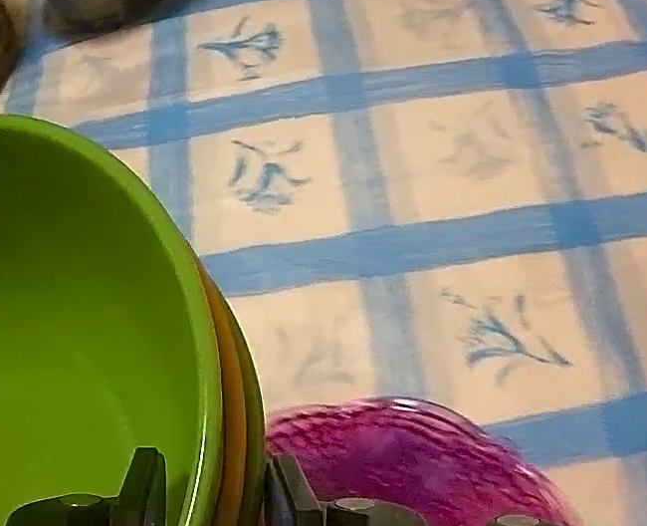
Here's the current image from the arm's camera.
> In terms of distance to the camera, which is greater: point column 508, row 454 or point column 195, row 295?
point column 508, row 454
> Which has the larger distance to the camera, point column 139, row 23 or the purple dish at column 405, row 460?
point column 139, row 23
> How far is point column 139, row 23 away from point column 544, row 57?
285 mm
